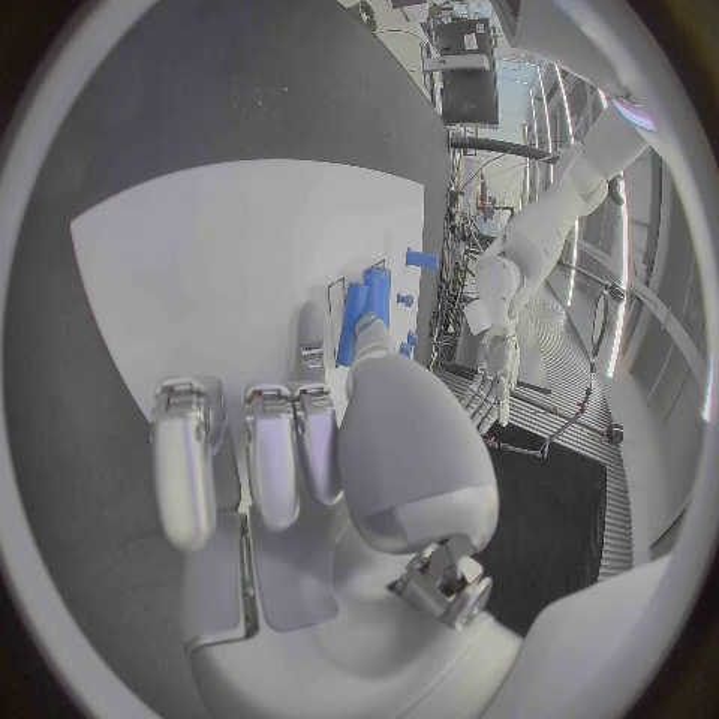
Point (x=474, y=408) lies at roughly 14.3 in from the camera.
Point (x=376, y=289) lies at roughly 6.5 in from the camera.
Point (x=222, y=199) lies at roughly 2.8 in from the camera.
